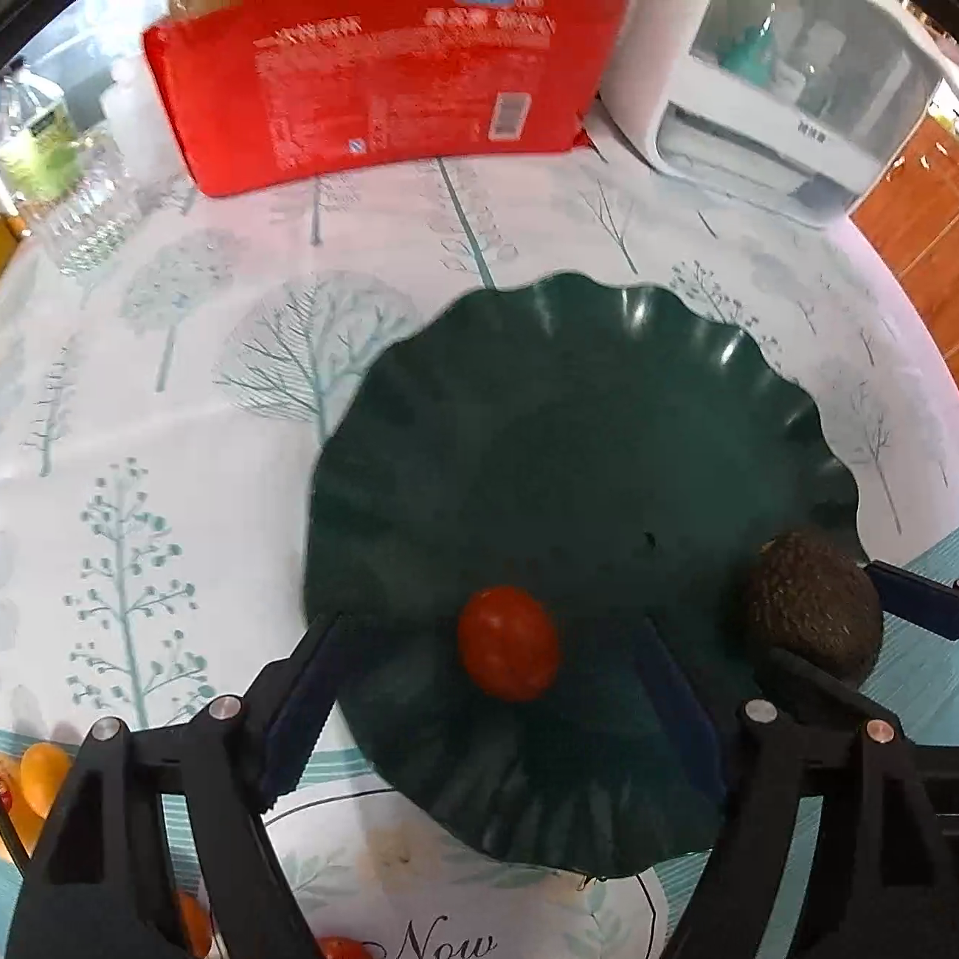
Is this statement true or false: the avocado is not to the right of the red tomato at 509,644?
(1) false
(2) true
1
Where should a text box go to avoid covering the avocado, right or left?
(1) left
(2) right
1
